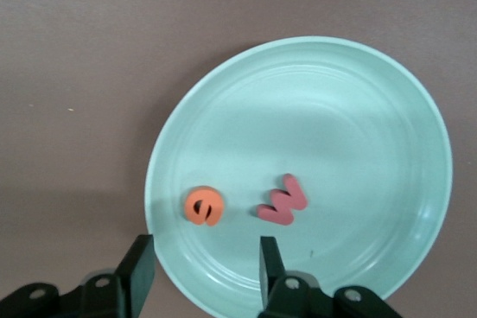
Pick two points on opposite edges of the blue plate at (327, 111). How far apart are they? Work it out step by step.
Actual span ~ 19.4 cm
Edges: (146, 210), (448, 142)
Span in the image = sqrt((448 - 146)**2 + (210 - 142)**2) = 310 px
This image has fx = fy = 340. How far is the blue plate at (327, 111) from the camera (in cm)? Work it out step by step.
Depth = focal length * actual span / span in the image = 340 * 19.4 / 310 = 21.3 cm
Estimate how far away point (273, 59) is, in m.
0.200
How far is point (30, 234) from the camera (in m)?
0.223
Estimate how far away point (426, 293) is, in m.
0.266
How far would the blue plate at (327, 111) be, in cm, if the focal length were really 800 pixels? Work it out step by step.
Depth = focal length * actual span / span in the image = 800 * 19.4 / 310 = 50.1 cm
